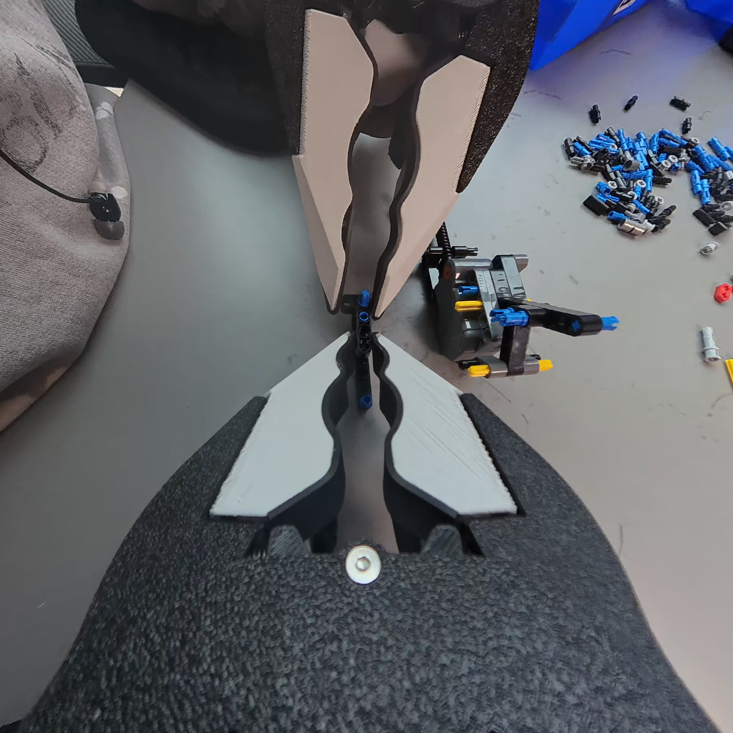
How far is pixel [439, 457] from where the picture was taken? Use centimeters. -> 7.6 cm
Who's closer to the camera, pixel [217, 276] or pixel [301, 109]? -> pixel [301, 109]
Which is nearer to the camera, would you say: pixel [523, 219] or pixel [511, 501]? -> pixel [511, 501]
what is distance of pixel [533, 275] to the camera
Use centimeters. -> 20.6 cm
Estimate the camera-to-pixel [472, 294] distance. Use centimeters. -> 15.4 cm
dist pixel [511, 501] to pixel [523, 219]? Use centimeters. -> 21.9 cm
